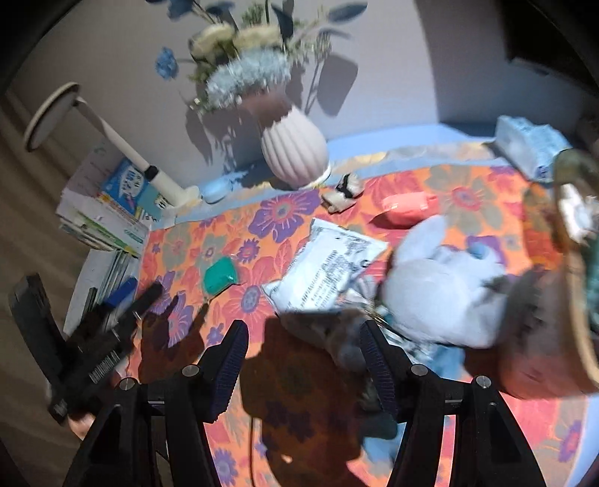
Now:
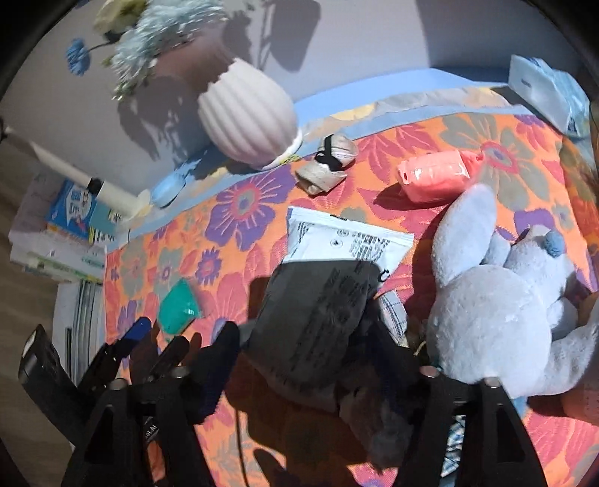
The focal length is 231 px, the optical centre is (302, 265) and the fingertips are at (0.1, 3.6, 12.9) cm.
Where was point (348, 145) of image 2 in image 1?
[359, 182]
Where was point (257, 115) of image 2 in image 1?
[302, 152]
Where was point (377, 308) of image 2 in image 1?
[358, 283]
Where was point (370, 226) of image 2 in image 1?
[362, 235]
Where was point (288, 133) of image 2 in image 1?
[321, 167]
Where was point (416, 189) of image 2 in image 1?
[394, 215]
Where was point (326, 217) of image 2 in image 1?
[336, 227]
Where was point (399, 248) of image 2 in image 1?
[376, 248]
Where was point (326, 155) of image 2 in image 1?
[343, 187]
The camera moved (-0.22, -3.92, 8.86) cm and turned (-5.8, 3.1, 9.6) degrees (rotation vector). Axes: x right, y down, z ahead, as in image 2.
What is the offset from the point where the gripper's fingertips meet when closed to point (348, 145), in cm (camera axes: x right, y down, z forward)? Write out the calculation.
Same point in image 1: (359, 182)
Lens distortion: too large to triangulate
Depth by eye ≈ 16.7 cm
Right of the camera ≈ 3.7 cm
Down from the camera ≈ -9.7 cm
Offset = (right, down, depth) - fingertips = (3.7, -9.7, 16.7) - (0.1, 3.6, 12.9) = (3.6, -13.3, 3.8) cm
Between the fingers? no
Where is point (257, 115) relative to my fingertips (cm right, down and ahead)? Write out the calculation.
Same point in image 1: (302, 152)
Lens distortion: too large to triangulate
Depth by eye ≈ 17.0 cm
Right of the camera ≈ -4.0 cm
Down from the camera ≈ -13.2 cm
Offset = (right, down, depth) - fingertips = (-4.0, -13.2, 17.0) - (0.1, 3.6, 12.9) = (-4.1, -16.8, 4.1) cm
Between the fingers? no
